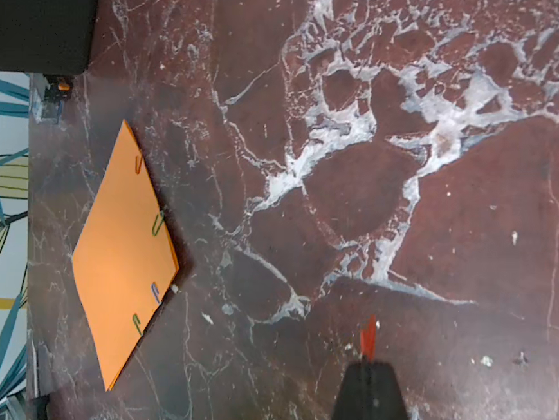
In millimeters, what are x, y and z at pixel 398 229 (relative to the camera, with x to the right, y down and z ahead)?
(58, 9, 205)

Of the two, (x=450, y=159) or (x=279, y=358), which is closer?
(x=450, y=159)

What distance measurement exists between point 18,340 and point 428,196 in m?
0.817

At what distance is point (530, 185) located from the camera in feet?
0.505

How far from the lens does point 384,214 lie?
211 mm

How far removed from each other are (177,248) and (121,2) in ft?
0.736

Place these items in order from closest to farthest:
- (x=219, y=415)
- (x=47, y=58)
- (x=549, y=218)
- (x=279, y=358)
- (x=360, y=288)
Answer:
(x=549, y=218) → (x=360, y=288) → (x=279, y=358) → (x=219, y=415) → (x=47, y=58)

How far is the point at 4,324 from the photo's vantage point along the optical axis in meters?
0.812

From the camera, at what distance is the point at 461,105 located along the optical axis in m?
0.171

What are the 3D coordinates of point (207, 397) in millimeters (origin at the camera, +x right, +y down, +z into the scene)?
(-48, 125, 359)

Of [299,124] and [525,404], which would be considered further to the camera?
[299,124]

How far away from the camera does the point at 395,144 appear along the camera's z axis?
201mm

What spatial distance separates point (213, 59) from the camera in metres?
0.312

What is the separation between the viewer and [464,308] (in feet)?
0.603

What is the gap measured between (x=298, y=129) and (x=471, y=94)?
0.357 ft

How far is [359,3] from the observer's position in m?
0.207

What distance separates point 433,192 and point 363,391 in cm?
12.0

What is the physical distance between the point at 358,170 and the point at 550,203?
0.096 m

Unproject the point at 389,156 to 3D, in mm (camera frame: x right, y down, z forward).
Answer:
(54, -24, 204)

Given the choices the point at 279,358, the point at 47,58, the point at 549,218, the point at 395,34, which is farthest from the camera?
the point at 47,58

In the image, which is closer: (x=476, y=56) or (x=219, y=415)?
(x=476, y=56)

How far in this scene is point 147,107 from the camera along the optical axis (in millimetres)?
396

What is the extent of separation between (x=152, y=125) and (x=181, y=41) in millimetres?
77
